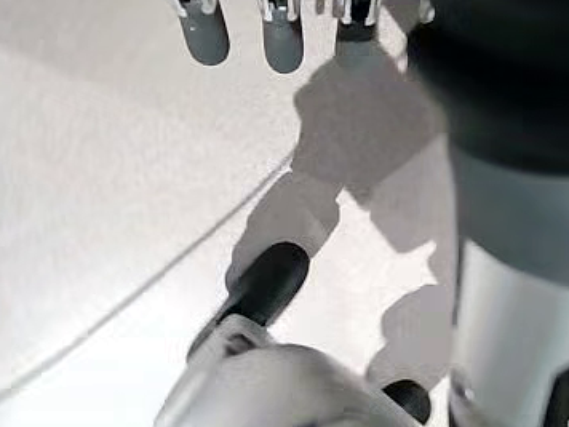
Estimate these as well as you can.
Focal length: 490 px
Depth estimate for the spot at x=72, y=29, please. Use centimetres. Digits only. 66.3
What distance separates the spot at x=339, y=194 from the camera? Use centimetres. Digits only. 68.2
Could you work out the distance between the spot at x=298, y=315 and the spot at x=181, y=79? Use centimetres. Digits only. 35.7
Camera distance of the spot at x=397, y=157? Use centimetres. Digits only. 69.7
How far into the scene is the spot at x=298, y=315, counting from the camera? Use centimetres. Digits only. 66.2
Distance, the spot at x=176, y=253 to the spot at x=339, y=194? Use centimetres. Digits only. 23.3
